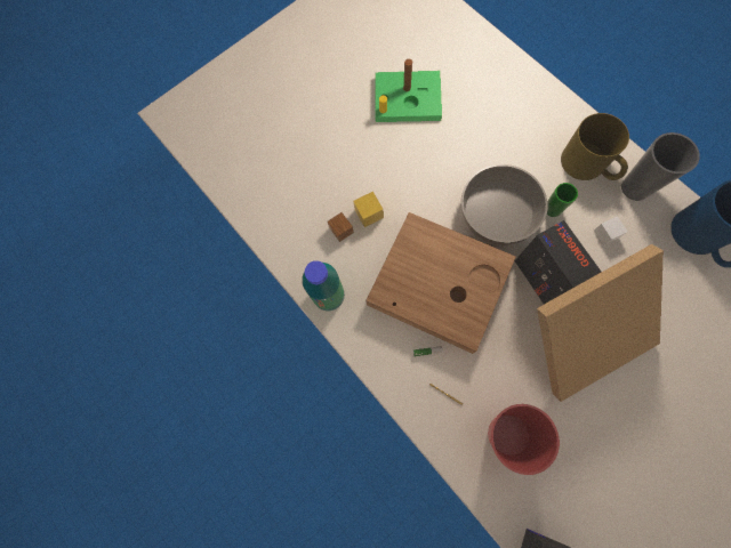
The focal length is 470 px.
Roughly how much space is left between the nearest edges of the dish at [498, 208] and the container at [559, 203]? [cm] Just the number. 0.6
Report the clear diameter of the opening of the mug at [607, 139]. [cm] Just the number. 7.5
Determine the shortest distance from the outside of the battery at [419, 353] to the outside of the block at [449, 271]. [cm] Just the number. 1.0
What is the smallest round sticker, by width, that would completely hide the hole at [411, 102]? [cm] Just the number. 2.7
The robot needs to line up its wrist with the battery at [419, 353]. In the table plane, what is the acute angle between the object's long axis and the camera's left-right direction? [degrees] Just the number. 7
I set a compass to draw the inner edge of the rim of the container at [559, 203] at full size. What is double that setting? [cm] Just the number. 3.1
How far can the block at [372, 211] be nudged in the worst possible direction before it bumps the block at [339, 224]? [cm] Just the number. 2.0
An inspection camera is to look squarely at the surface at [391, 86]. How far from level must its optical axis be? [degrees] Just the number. 90
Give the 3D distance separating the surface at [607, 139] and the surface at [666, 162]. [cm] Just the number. 9.6
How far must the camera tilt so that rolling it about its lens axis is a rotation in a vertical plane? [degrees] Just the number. 74
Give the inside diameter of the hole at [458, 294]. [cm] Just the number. 2.6
